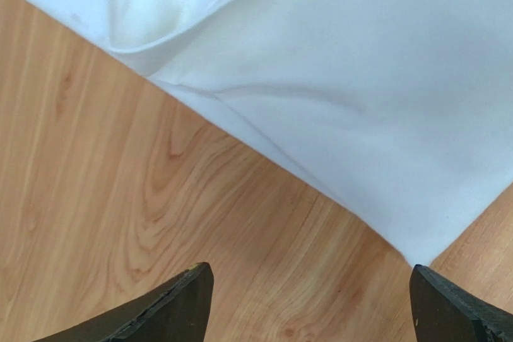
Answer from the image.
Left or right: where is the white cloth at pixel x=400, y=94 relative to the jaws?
right

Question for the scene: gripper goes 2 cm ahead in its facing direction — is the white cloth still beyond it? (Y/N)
Y

